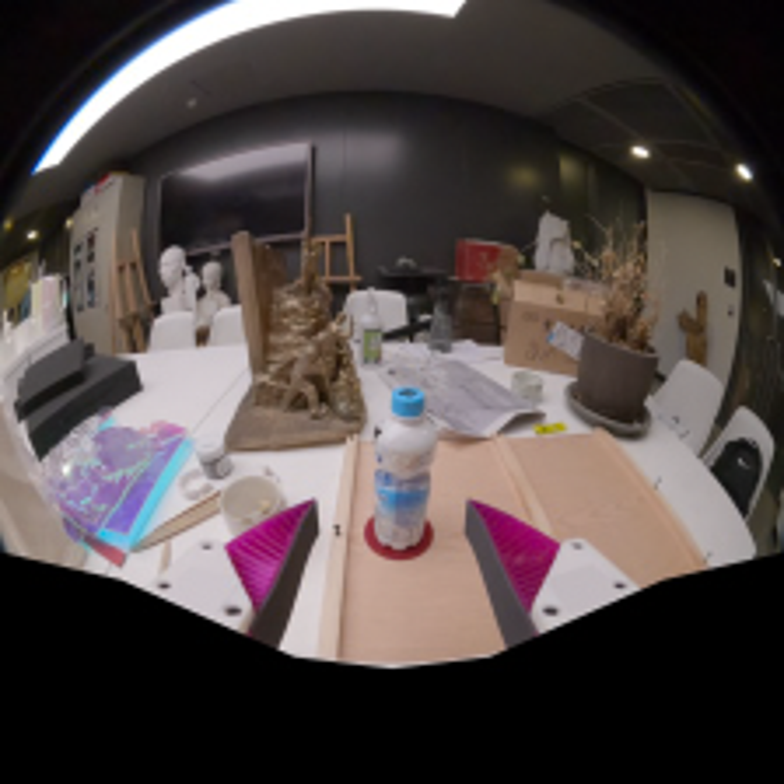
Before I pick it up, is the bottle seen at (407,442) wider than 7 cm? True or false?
False.
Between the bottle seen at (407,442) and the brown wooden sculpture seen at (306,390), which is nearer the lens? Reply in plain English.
Between the brown wooden sculpture seen at (306,390) and the bottle seen at (407,442), the lens is nearest to the bottle.
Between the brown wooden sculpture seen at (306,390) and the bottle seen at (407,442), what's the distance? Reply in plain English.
Taking depth into account, the brown wooden sculpture seen at (306,390) and the bottle seen at (407,442) are 33.1 cm apart.
